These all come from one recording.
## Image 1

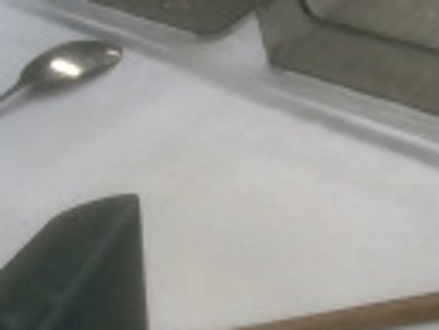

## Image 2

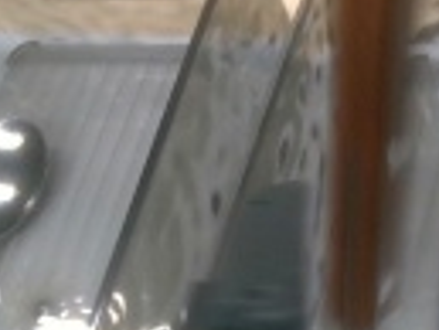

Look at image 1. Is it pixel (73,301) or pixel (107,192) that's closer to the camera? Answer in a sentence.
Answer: It looks like pixel (73,301) is nearer.
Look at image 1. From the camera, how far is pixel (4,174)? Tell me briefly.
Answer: Close to 32.0 cm.
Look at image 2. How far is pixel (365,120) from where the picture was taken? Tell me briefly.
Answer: 8.8 cm.
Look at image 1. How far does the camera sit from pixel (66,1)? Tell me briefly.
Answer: Approximately 43.5 cm.
